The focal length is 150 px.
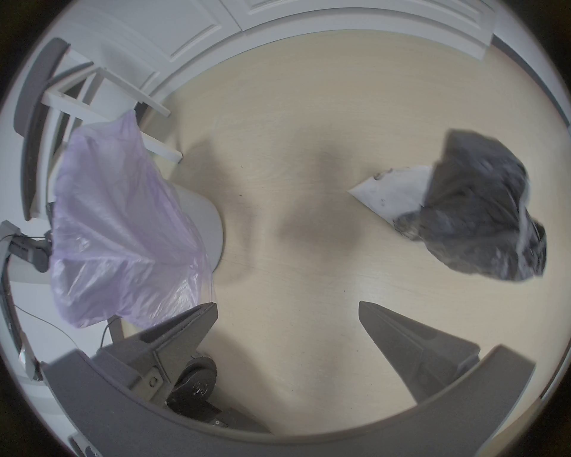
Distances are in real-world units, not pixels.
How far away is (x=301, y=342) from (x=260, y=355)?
0.299 feet

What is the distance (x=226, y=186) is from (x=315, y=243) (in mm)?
205

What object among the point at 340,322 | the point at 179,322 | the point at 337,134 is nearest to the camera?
the point at 179,322

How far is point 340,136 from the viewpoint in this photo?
21.8cm

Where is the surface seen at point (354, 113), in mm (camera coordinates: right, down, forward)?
(117, -196, 212)

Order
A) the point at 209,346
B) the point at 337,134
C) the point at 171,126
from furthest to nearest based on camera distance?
1. the point at 171,126
2. the point at 209,346
3. the point at 337,134

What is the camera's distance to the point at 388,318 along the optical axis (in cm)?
6.2

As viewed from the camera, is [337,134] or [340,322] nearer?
[340,322]

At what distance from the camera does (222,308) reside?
0.266m

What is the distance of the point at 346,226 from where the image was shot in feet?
0.675

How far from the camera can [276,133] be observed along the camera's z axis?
0.261m

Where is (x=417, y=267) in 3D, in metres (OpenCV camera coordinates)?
(0.178, 0.052, 0.165)

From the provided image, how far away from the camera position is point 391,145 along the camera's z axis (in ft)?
0.619

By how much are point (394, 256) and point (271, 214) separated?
192 mm

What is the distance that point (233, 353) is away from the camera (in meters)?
0.250

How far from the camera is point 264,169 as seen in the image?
0.857 ft

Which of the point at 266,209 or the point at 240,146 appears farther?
the point at 240,146

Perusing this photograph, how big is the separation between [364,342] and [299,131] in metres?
0.353

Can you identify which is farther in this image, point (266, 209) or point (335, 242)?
point (266, 209)

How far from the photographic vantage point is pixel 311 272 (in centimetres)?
21.7

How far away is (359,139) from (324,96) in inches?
4.91

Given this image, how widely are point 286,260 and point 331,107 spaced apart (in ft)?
0.912

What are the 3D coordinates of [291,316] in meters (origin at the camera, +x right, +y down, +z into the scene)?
(0.009, 0.136, 0.220)
